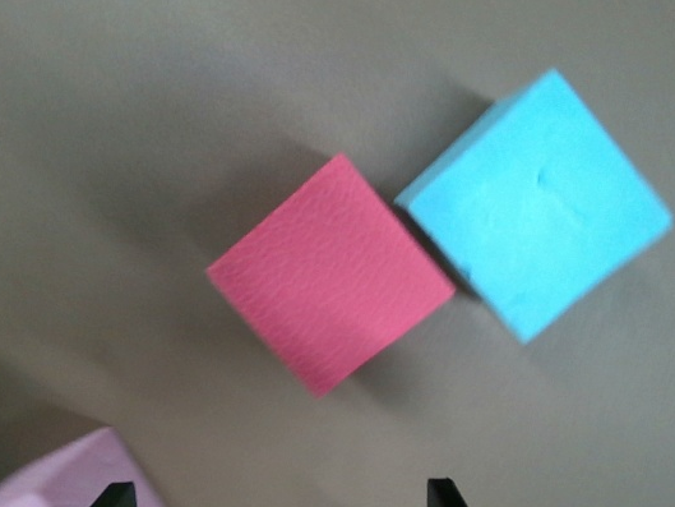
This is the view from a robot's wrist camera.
From the camera's view, the light blue block located at (536, 203) is located, with respect to the hand, on the right.
Horizontal side of the fingertips where the red block located at (331, 272) appears: right
Gripper direction (vertical, image) to get away from the red block located at (331, 272): down.
